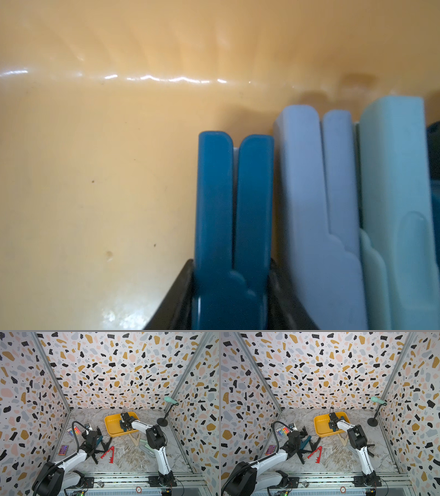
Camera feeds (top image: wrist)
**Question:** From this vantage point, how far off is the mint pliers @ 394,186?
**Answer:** 0.073 m

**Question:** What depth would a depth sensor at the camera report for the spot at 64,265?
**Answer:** 0.110 m

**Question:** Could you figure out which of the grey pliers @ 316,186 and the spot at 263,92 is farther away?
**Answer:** the spot at 263,92

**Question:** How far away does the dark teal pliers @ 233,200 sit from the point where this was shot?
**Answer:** 0.082 m

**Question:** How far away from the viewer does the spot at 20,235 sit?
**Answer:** 0.113 m

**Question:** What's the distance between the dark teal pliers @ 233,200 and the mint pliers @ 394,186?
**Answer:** 0.068 m

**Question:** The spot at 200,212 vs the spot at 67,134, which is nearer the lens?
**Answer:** the spot at 200,212

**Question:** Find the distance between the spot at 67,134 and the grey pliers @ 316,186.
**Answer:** 0.143 m

